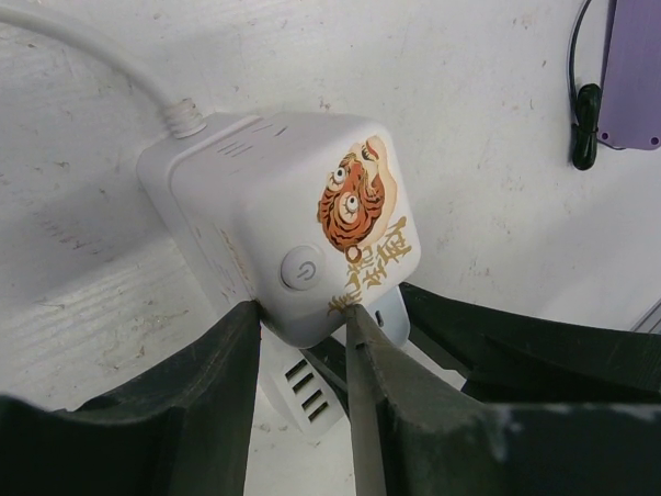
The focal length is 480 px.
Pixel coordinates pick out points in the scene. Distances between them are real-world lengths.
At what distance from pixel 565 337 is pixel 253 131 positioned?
0.428ft

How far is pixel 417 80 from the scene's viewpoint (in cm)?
26.5

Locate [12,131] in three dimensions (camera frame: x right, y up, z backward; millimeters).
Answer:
(-108, 40, -158)

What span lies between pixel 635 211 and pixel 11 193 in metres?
0.533

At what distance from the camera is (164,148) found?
6.91 inches

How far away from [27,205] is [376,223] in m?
0.124

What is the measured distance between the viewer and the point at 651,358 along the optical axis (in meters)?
0.151

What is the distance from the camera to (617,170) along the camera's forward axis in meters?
0.443

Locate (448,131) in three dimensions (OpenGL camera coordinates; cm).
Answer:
(7.1, 7.0, -29.0)

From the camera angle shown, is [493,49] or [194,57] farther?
[493,49]

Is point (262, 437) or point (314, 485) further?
point (314, 485)

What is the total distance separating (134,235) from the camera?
19.1 cm

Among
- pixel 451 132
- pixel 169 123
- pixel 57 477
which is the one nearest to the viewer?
pixel 57 477

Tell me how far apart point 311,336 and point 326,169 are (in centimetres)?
4.9

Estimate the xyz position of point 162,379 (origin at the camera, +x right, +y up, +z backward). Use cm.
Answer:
(-3.1, -2.4, -8.5)

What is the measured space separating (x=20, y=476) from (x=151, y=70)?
174 mm

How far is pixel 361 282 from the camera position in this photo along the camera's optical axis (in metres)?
0.146

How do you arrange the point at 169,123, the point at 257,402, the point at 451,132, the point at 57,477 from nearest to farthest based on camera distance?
the point at 57,477 → the point at 169,123 → the point at 257,402 → the point at 451,132

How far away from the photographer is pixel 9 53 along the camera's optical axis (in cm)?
15.2

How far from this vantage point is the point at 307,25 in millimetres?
216

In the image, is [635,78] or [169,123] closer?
[169,123]

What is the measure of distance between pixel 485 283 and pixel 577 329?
18.5 cm

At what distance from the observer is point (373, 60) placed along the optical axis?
0.243 meters
